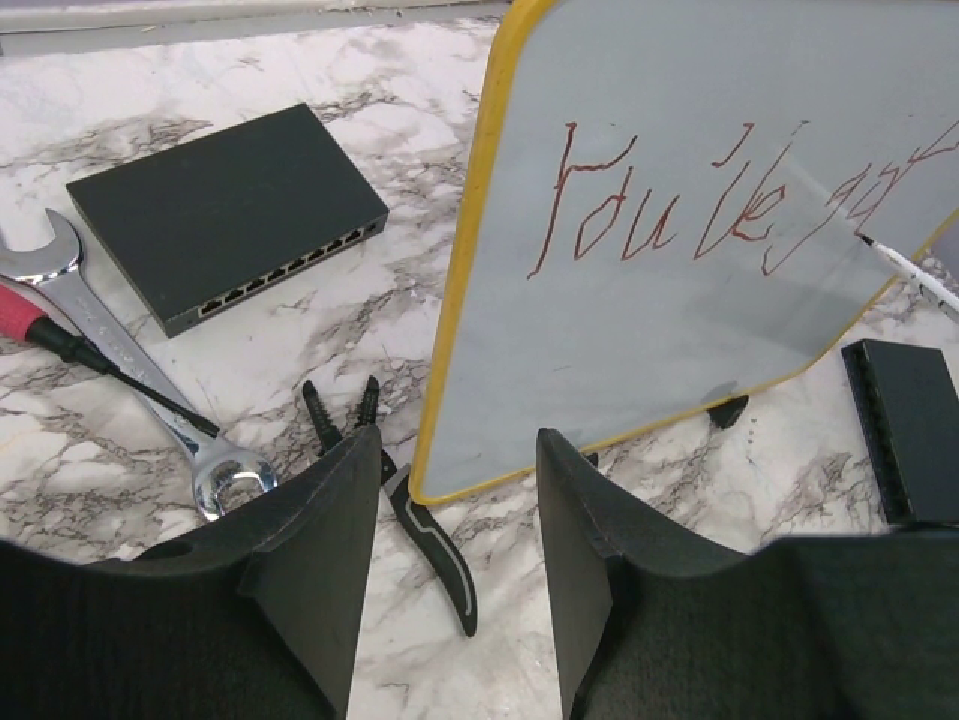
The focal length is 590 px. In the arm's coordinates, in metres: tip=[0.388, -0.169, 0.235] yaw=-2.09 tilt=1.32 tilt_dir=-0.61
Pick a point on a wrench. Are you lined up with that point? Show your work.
Wrench: pixel (51, 270)
Spot straight below the gripper: (350, 551)
Gap right in the image ≈ -0.182 m
Gap up in the image ≈ 0.143 m
Image right, in the arm's axes = (cos(yaw), sin(yaw)) = (cos(-2.09), sin(-2.09)) = (-0.496, -0.868)
Image up, in the arm's axes = (-sin(yaw), cos(yaw)) = (0.868, -0.496)
Move = gap right · image right + gap up · image up = -0.182 · (-0.496, -0.868) + 0.143 · (0.868, -0.496) = (0.214, 0.087) m
Goal = tip + move = (0.388, -0.169) + (0.214, 0.087) = (0.602, -0.082) m
Distance to move = √(0.214² + 0.087²) = 0.231 m
Lined up (within 0.02 m)? 0.231 ≥ 0.02, so no
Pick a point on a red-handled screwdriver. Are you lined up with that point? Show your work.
Red-handled screwdriver: pixel (24, 323)
Spot straight below the gripper: (350, 551)
Gap right in the image ≈ -0.181 m
Gap up in the image ≈ 0.104 m
Image right, in the arm's axes = (cos(yaw), sin(yaw)) = (cos(-2.09), sin(-2.09)) = (-0.496, -0.868)
Image up, in the arm's axes = (-sin(yaw), cos(yaw)) = (0.868, -0.496)
Move = gap right · image right + gap up · image up = -0.181 · (-0.496, -0.868) + 0.104 · (0.868, -0.496) = (0.180, 0.106) m
Goal = tip + move = (0.388, -0.169) + (0.180, 0.106) = (0.568, -0.063) m
Distance to move = √(0.180² + 0.106²) = 0.209 m
Lined up (within 0.02 m)? 0.209 ≥ 0.02, so no
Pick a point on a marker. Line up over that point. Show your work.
Marker: pixel (931, 288)
Spot straight below the gripper: (350, 551)
Gap right in the image ≈ 0.263 m
Gap up in the image ≈ 0.118 m
Image right, in the arm's axes = (cos(yaw), sin(yaw)) = (cos(-2.09), sin(-2.09)) = (-0.496, -0.868)
Image up, in the arm's axes = (-sin(yaw), cos(yaw)) = (0.868, -0.496)
Move = gap right · image right + gap up · image up = 0.263 · (-0.496, -0.868) + 0.118 · (0.868, -0.496) = (-0.028, -0.287) m
Goal = tip + move = (0.388, -0.169) + (-0.028, -0.287) = (0.360, -0.456) m
Distance to move = √((-0.028)² + (-0.287)²) = 0.288 m
Lined up before moving (within 0.02 m)? 0.288 ≥ 0.02, so no
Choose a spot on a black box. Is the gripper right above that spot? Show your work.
Black box: pixel (212, 218)
Spot straight below the gripper: (350, 551)
Gap right in the image ≈ -0.105 m
Gap up in the image ≈ 0.185 m
Image right, in the arm's axes = (cos(yaw), sin(yaw)) = (cos(-2.09), sin(-2.09)) = (-0.496, -0.868)
Image up, in the arm's axes = (-sin(yaw), cos(yaw)) = (0.868, -0.496)
Move = gap right · image right + gap up · image up = -0.105 · (-0.496, -0.868) + 0.185 · (0.868, -0.496) = (0.213, -0.001) m
Goal = tip + move = (0.388, -0.169) + (0.213, -0.001) = (0.601, -0.170) m
Distance to move = √(0.213² + (-0.001)²) = 0.213 m
Lined up (within 0.02 m)? 0.213 ≥ 0.02, so no
